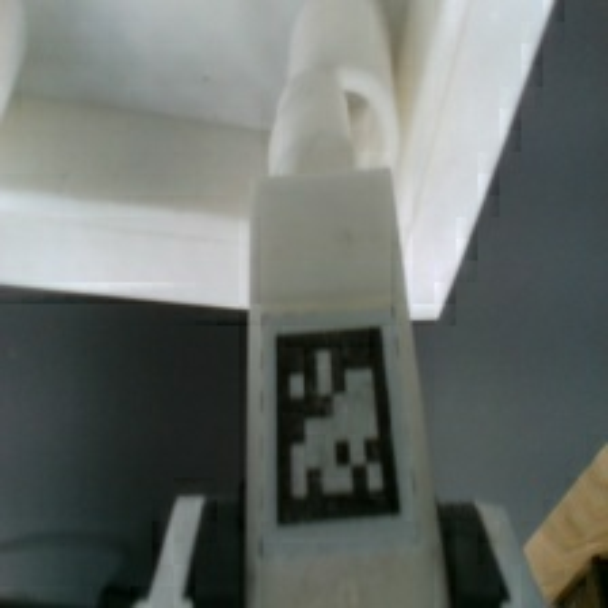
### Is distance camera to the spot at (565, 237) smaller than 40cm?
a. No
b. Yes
b

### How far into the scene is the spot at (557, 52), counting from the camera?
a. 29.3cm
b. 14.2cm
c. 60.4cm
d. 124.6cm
b

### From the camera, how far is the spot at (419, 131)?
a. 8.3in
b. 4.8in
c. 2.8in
b

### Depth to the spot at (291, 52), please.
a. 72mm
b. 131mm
b

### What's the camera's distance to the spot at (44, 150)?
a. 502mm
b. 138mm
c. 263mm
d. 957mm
b

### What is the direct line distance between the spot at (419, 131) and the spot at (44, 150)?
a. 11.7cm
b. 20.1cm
a

